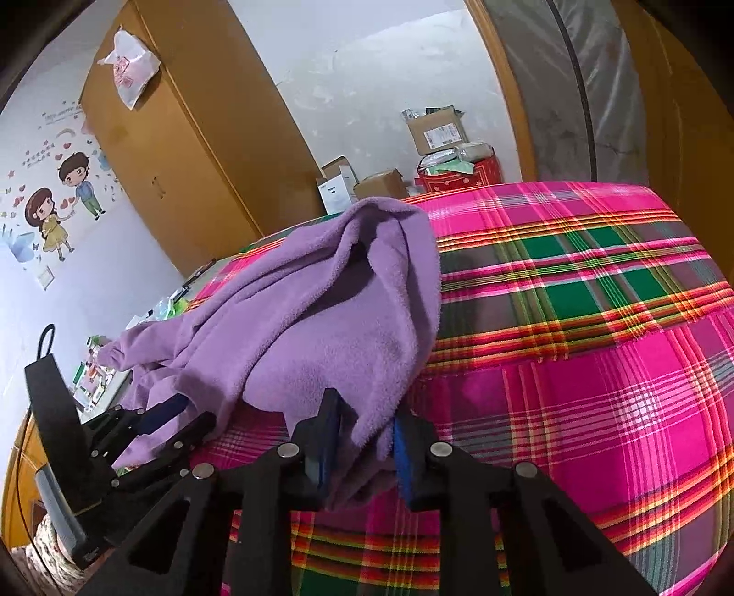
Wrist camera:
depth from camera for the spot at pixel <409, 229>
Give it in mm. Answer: That's 149 millimetres.
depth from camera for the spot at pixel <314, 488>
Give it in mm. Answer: That's 68 millimetres.
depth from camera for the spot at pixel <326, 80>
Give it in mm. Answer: That's 902 millimetres.
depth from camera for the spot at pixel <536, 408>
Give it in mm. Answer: That's 130 millimetres.
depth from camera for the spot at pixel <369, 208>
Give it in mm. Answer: That's 151 millimetres.
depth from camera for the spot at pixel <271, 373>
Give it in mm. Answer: That's 155 millimetres.
